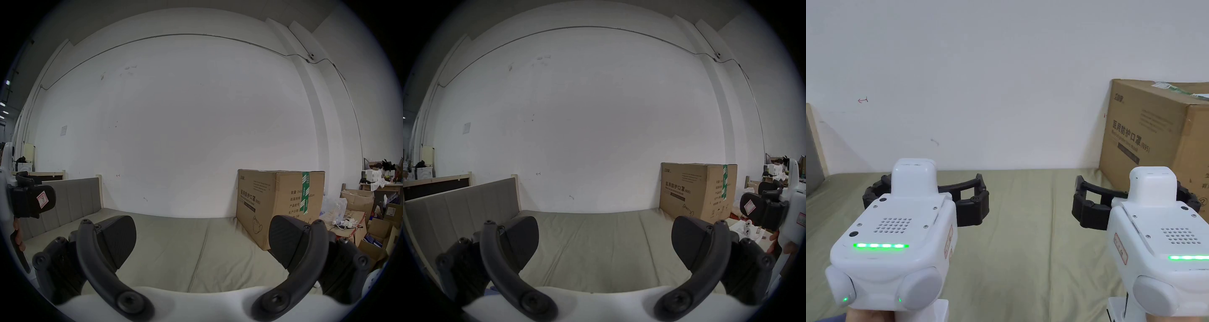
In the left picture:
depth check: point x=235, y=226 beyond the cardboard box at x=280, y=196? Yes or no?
Yes

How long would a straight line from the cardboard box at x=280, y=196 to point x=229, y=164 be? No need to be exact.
662 mm

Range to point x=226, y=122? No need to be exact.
1183 mm

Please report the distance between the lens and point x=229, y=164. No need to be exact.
1170 mm

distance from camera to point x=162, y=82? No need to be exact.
1159 mm

